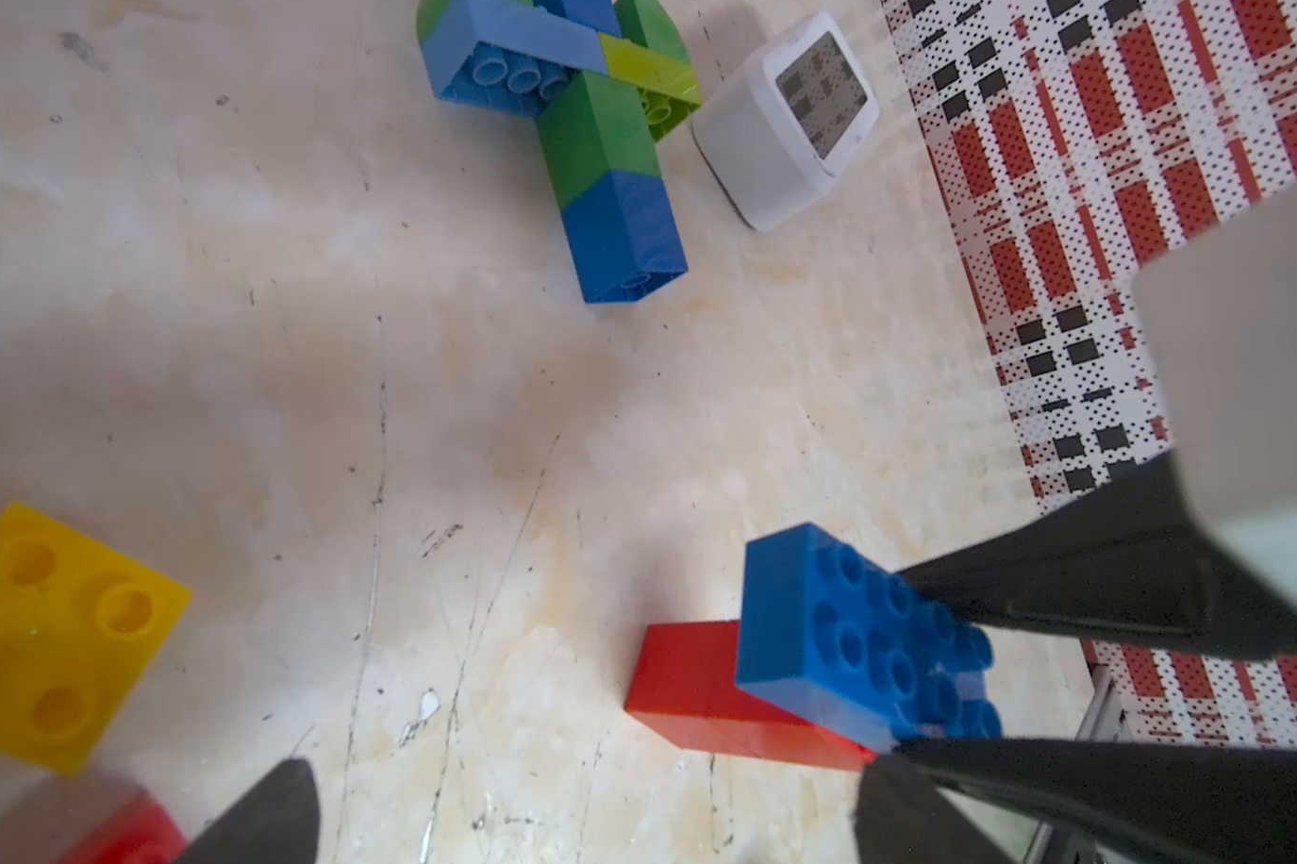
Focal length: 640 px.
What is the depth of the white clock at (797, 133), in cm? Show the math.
True size ~ 7.3 cm
Edge pixels: (748, 59), (832, 186)
Apparent size = sqrt((832 - 748)**2 + (186 - 59)**2) = 152 px
Distance from the camera = focal length * true size / apparent size = 640 * 7.3 / 152 = 30.7 cm
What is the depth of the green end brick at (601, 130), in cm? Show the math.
True size ~ 4.3 cm
Edge pixels: (542, 148), (645, 118)
Apparent size = sqrt((645 - 542)**2 + (148 - 118)**2) = 107 px
Distance from the camera = focal length * true size / apparent size = 640 * 4.3 / 107 = 25.7 cm
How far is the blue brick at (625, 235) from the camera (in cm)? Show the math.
True size ~ 4.2 cm
Edge pixels: (572, 249), (675, 222)
Apparent size = sqrt((675 - 572)**2 + (249 - 222)**2) = 106 px
Distance from the camera = focal length * true size / apparent size = 640 * 4.2 / 106 = 25.4 cm
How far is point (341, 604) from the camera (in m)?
0.173
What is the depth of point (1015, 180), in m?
0.609
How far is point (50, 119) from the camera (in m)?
0.155
